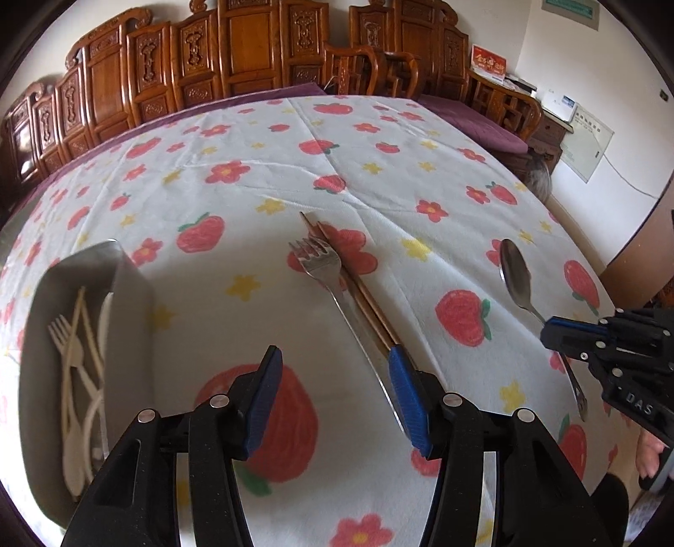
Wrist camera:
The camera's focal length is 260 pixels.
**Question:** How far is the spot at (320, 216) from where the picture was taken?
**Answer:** About 9.1 inches

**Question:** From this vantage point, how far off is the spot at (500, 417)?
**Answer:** About 2.7 inches

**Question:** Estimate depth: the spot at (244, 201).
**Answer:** About 9.5 inches

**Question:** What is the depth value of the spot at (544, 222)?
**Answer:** About 10.8 inches

